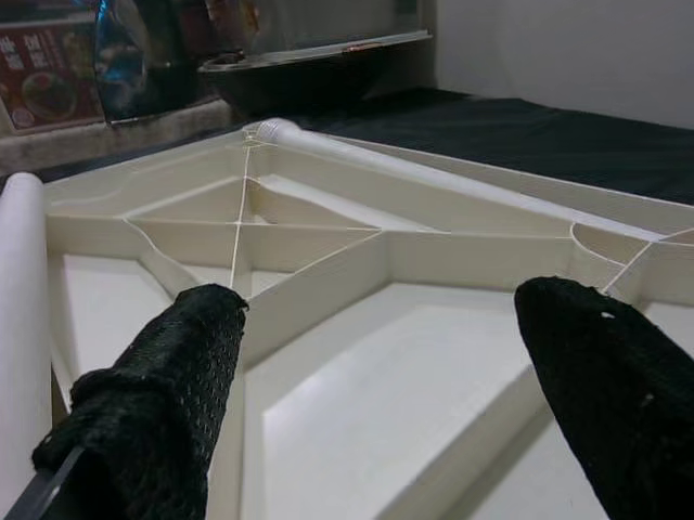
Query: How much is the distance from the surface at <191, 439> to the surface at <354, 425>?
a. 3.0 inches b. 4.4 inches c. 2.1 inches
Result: b
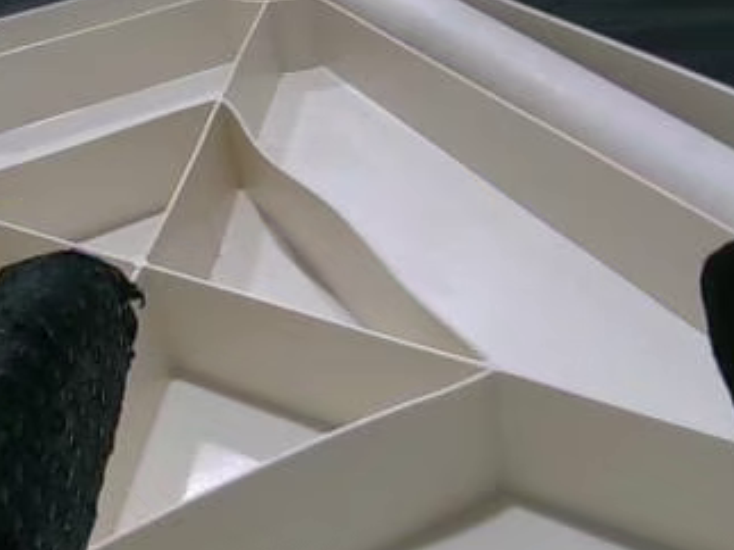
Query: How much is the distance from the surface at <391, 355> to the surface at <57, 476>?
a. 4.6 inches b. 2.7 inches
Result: a
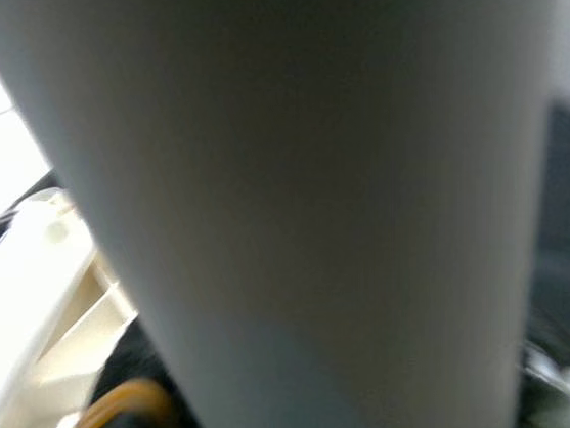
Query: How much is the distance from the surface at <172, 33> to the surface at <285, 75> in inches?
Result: 0.5 inches.
